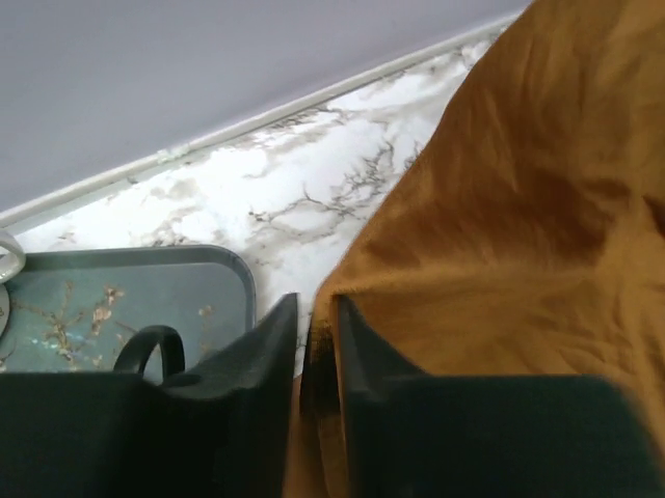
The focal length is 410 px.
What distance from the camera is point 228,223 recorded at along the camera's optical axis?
36.5 centimetres

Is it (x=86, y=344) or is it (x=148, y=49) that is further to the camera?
(x=86, y=344)

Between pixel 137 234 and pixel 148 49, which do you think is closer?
pixel 148 49

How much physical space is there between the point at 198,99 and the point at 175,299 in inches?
7.12

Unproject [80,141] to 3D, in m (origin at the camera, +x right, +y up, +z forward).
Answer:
(-0.220, 0.097, 0.348)

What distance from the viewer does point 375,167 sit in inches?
15.02

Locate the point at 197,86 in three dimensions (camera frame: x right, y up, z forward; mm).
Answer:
(-120, 147, 354)

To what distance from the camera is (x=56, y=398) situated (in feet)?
0.11

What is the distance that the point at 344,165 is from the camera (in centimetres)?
38.3

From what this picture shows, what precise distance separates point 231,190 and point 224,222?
0.107 feet

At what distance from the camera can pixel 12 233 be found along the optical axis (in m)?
0.36

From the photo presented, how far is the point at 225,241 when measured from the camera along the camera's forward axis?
14.14 inches

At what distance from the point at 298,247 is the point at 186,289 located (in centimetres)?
10.1

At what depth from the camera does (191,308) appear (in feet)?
1.10

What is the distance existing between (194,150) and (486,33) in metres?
0.33

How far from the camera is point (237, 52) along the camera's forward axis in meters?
0.34

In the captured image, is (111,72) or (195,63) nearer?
(111,72)
